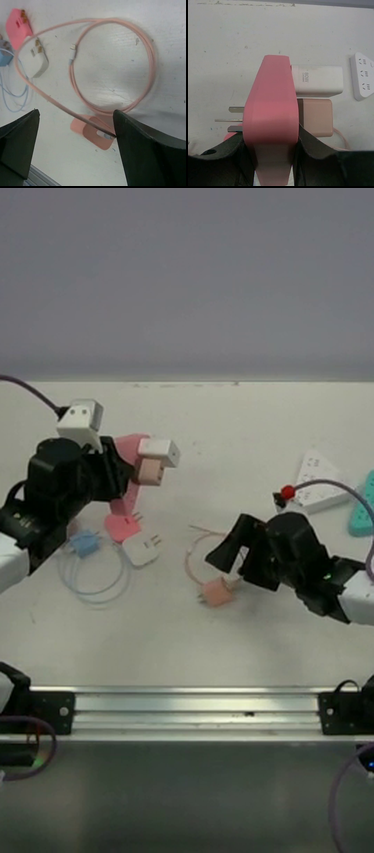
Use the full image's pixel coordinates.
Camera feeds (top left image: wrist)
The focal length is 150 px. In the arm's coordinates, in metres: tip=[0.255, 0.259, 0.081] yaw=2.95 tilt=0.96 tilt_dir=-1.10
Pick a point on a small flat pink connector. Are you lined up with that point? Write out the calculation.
Small flat pink connector: pixel (92, 133)
Spot straight below the gripper: (110, 102)
Error right in the image ≈ -0.004 m
Error up in the image ≈ -0.032 m
Image right, in the arm's axes = (cos(yaw), sin(yaw)) = (cos(2.95), sin(2.95)) = (-0.982, 0.190)
Image up, in the arm's axes = (-sin(yaw), cos(yaw)) = (-0.190, -0.982)
Move = error right × image right + error up × image up = -0.004 × (-0.982, 0.190) + (-0.032) × (-0.190, -0.982) = (0.010, 0.031) m
New position = tip + move = (0.255, 0.259) + (0.010, 0.031) = (0.265, 0.290) m
Distance to move = √(0.010² + 0.031²) = 0.033 m
Lined up (within 0.02 m)? 0.033 ≥ 0.02, so no
